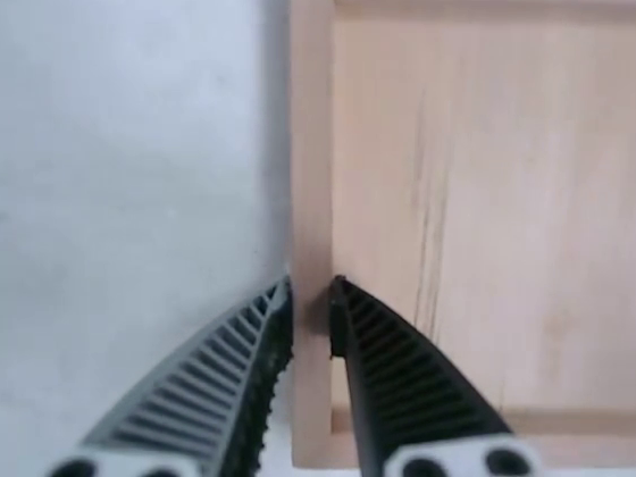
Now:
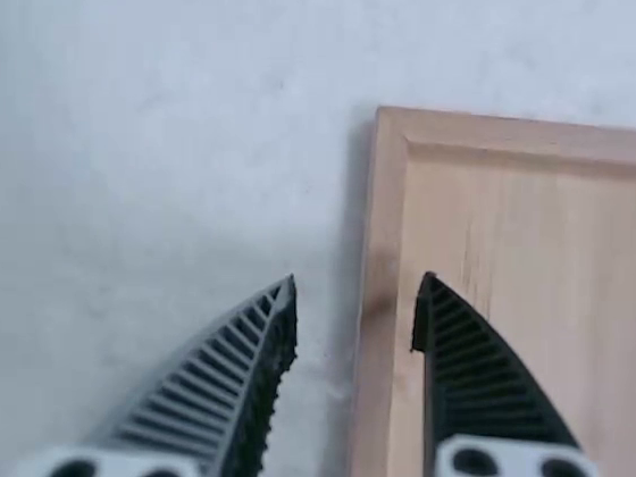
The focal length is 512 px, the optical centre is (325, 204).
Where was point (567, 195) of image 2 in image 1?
[546, 48]
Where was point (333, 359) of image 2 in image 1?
[271, 267]
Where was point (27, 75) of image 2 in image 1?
out of view
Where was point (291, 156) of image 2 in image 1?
[187, 30]
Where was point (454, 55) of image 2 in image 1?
out of view
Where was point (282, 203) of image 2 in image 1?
[186, 95]
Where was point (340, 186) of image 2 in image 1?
[255, 66]
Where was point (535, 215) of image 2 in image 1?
[504, 78]
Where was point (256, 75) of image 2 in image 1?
out of view
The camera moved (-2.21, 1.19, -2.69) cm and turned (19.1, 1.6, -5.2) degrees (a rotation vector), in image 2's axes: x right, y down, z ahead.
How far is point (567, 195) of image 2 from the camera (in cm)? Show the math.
Match in image 1: (546, 48)
Lens distortion: small
With the camera's turn undone = (546, 48) rotated by (-19.1, -1.6, 5.2) degrees = (526, 243)
Parallax in y = 243 − 195 = 48 px
Pixels from centre = 243 − 204 = 39 px
Depth = (focal length × move down − pixels from centre × move ahead) ÷ parallax = (512 × 1.19 − 39 × (-2.69)) ÷ 48 = (609.28 − (-104.91)) ÷ 48 = 714.19 ÷ 48 = 14.9 cm
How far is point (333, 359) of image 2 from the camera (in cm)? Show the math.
Match in image 1: (271, 267)
Lens distortion: small
With the camera's turn undone = (271, 267) rotated by (-19.1, -1.6, 5.2) degrees = (236, 449)
Parallax in x = 236 − 333 = -97 px
Pixels from centre = 236 − 325 = -89 px
Depth = (focal length × move right − pixels from centre × move ahead) ÷ parallax = (512 × (-2.21) − (-89) × (-2.69)) ÷ (-97) = (-1131.52 − 239.41) ÷ (-97) = -1370.93 ÷ (-97) = 14.1 cm
